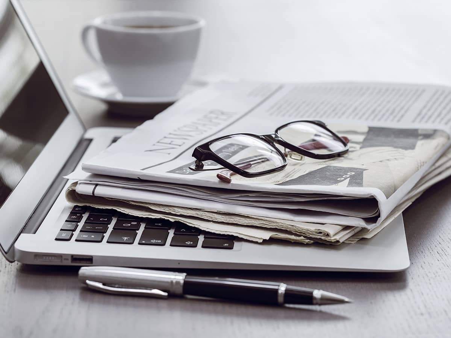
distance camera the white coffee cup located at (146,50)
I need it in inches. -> 29.6 inches
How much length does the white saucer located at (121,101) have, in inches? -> 4.9 inches
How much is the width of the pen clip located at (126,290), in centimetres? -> 0.4 centimetres
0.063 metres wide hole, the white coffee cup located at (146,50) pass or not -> No
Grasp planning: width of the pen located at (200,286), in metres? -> 0.010 metres
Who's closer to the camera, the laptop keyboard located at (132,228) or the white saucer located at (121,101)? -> The laptop keyboard
